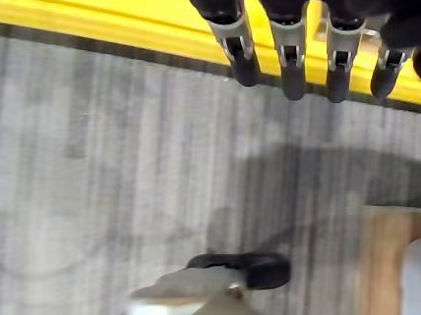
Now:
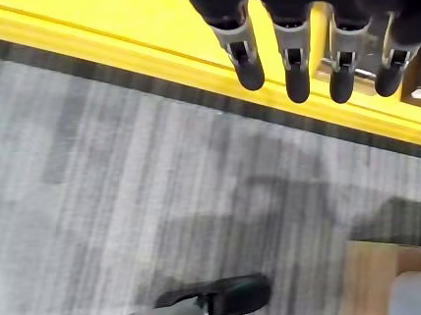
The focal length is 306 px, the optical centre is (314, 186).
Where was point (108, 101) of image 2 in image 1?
[114, 74]
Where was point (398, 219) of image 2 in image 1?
[416, 182]
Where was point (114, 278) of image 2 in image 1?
[143, 245]
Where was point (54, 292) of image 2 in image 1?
[91, 260]
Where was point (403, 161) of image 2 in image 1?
out of view
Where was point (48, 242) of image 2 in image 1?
[79, 215]
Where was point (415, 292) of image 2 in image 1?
out of view
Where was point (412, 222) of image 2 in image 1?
out of view
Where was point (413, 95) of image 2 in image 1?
out of view
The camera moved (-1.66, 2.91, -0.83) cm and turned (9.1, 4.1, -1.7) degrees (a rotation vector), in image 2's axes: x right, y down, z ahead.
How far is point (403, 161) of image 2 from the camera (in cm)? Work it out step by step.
Same point in image 1: out of view, so can't triangulate
Depth by eye ≈ 70.8 cm
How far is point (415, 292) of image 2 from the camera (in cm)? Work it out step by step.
Same point in image 1: out of view, so can't triangulate
Depth by eye ≈ 43.9 cm
